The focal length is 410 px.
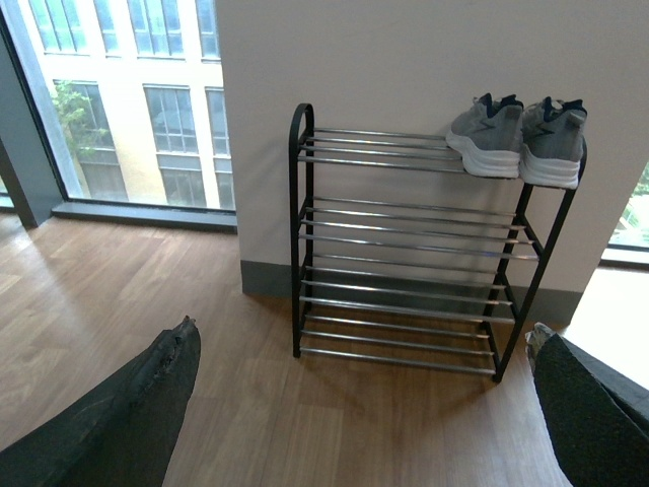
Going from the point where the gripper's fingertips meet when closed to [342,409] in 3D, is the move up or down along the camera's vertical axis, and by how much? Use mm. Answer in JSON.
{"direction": "down", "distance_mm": 313}

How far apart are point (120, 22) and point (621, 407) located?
1.39 m

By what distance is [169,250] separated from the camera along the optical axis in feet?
4.29

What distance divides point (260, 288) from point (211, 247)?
291 millimetres

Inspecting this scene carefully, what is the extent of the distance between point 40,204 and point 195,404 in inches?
38.84

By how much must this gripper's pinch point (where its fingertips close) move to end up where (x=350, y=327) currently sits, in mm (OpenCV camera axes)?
(57, 180, 930)

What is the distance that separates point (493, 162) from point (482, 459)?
549mm

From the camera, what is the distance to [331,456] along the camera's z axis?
0.76 meters

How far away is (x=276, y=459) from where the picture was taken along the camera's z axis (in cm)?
75.0

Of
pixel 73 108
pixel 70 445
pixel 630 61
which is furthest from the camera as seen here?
pixel 73 108

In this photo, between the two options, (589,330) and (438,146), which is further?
(589,330)

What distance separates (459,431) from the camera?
79.9cm

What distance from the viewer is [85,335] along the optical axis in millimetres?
1002

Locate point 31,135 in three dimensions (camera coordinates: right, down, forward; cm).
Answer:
(-94.4, -36.3, 129.5)

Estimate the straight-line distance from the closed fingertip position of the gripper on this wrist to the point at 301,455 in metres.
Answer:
0.75

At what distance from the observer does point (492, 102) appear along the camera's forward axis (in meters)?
0.63

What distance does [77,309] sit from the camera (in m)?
1.08

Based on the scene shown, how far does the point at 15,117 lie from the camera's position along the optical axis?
1235 mm

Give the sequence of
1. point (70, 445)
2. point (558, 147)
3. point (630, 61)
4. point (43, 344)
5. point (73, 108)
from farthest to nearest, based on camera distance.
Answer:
point (73, 108) > point (43, 344) > point (630, 61) > point (558, 147) > point (70, 445)

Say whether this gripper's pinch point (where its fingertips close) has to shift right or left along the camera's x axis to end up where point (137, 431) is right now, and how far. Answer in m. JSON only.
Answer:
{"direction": "left", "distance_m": 0.043}

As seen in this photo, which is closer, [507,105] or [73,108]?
[507,105]

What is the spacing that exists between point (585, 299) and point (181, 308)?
1.11 meters

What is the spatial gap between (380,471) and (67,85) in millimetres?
1394

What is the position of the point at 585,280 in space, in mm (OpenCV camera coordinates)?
(637, 80, 979)

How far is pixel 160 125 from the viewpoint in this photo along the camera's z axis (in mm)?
1277

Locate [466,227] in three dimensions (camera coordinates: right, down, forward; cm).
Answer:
(32.5, -4.6, 92.3)

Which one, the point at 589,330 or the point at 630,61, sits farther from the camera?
the point at 589,330
